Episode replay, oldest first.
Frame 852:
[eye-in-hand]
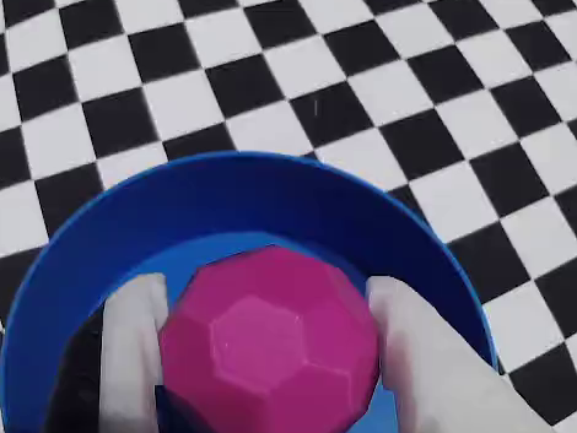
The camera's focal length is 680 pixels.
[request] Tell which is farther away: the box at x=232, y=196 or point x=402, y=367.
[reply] box at x=232, y=196
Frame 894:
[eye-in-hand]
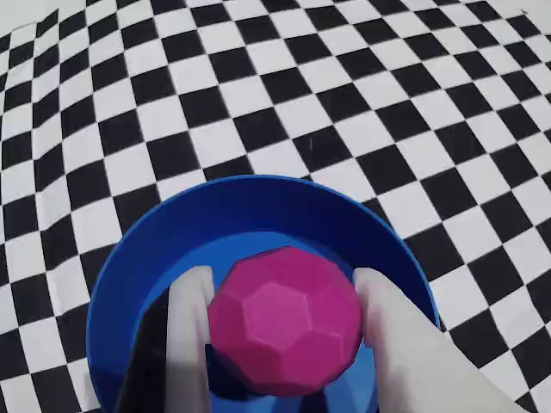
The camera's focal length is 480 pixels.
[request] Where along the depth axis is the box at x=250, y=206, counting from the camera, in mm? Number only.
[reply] 157
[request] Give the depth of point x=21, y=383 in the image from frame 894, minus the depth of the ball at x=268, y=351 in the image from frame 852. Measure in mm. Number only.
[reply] 43
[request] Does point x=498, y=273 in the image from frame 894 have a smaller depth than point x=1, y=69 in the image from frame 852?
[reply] yes
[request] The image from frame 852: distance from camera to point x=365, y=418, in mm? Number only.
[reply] 158
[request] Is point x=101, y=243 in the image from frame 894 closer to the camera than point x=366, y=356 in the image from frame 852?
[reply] no
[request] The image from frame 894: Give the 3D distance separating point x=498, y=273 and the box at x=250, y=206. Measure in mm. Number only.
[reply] 98
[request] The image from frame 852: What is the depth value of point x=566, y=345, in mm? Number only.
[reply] 165
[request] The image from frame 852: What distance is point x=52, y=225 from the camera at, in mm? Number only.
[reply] 177
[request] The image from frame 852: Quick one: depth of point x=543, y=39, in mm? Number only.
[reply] 211
